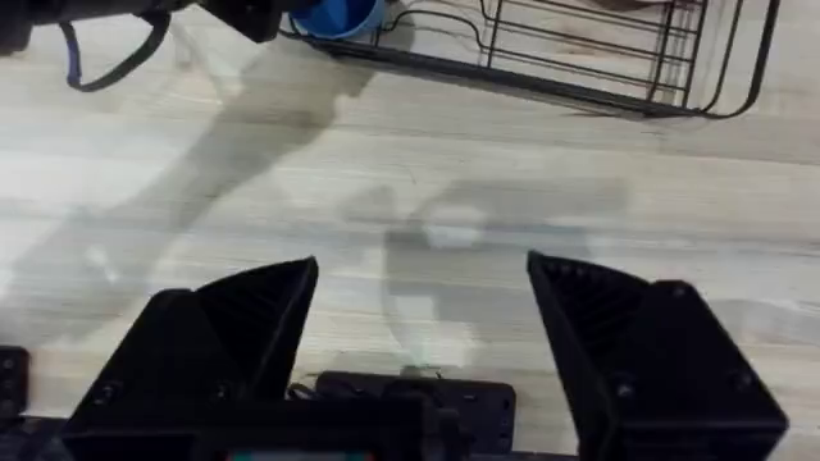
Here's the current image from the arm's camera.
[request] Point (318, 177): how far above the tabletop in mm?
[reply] 0
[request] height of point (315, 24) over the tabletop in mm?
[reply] 81
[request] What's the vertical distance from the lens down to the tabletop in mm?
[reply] 470
